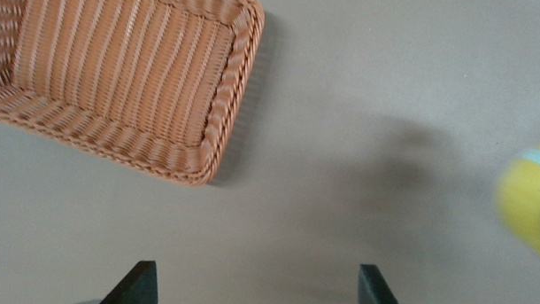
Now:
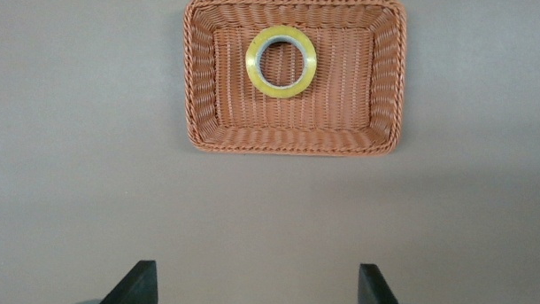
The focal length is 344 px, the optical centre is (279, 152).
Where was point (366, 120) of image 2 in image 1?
[198, 138]
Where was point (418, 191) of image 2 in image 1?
[238, 243]
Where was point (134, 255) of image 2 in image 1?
out of view
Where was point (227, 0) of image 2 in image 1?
out of view
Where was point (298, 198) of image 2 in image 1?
[91, 206]
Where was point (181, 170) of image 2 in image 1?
out of view
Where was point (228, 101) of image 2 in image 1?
[32, 57]
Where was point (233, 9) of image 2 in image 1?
out of view
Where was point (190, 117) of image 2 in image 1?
out of view
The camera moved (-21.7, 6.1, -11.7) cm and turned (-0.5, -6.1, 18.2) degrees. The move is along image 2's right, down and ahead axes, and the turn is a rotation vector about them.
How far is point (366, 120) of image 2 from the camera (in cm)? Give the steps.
Same point in image 1: (198, 138)
Lens distortion: small
Without the rotation = (198, 138) rotated by (0.5, 6.1, -18.2) degrees = (234, 155)
Shift in x = 234 - 366 = -132 px
Pixels from centre = 234 - 279 = -45 px
Depth = (focal length · move right - pixels from centre · move ahead) / shift = (344 · (-21.7) - (-45) · (-11.7)) / (-132) = (-7464.8 - 526.5) / (-132) = -7991.3 / (-132) = 60.5 cm
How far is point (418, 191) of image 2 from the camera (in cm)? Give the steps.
Same point in image 1: (238, 243)
Lens distortion: small
Without the rotation = (238, 243) rotated by (0.5, 6.1, -18.2) degrees = (304, 242)
Shift in x = 304 - 418 = -114 px
Pixels from centre = 304 - 279 = 25 px
Depth = (focal length · move right - pixels from centre · move ahead) / shift = (344 · (-21.7) - 25 · (-11.7)) / (-114) = (-7464.8 - (-292.5)) / (-114) = -7172.3 / (-114) = 62.9 cm
